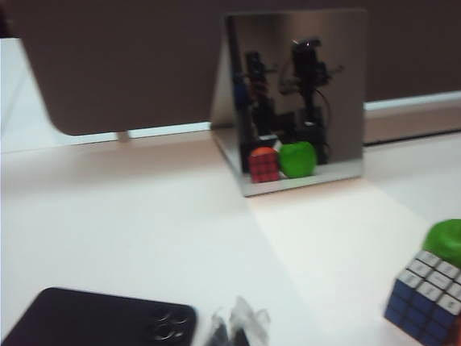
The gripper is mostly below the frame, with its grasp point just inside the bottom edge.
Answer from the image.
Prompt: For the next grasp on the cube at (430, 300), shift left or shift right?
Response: right

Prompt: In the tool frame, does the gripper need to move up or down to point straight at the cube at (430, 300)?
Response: down

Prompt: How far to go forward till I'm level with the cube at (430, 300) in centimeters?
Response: 17.2

